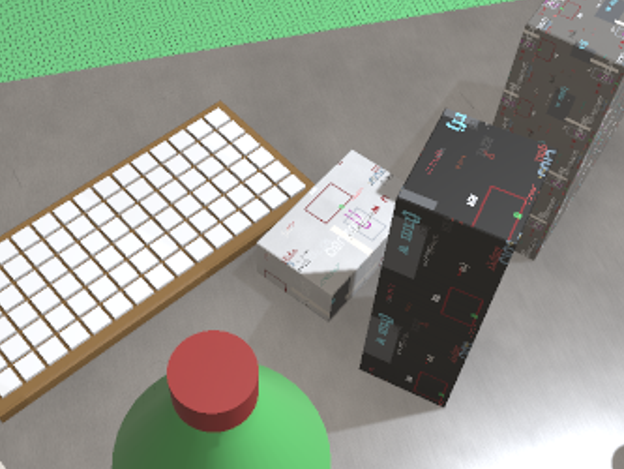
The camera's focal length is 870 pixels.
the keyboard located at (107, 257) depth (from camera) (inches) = 26
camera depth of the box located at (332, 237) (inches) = 25
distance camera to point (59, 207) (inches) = 27
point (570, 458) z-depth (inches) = 23
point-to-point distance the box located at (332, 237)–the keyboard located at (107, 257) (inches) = 7
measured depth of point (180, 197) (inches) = 27
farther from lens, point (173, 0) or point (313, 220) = point (173, 0)
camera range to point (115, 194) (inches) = 27
